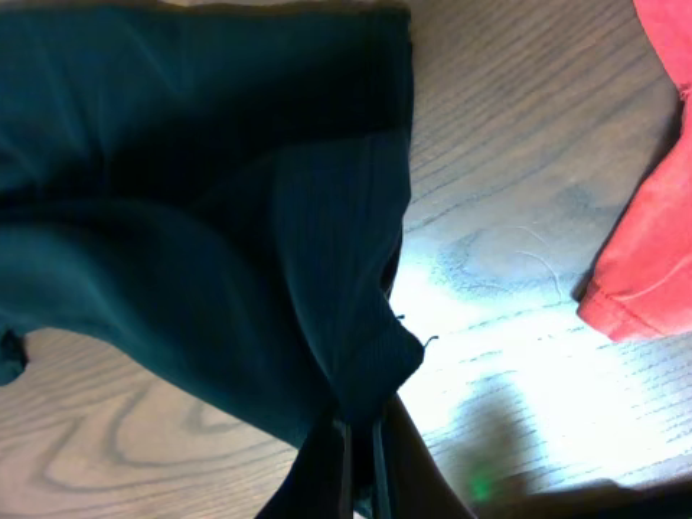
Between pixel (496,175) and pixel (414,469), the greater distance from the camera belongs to pixel (496,175).
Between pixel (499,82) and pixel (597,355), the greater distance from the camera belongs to pixel (597,355).
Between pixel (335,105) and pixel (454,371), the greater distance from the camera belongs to pixel (454,371).
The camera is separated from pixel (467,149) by ten inches.
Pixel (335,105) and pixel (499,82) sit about three inches from each other.
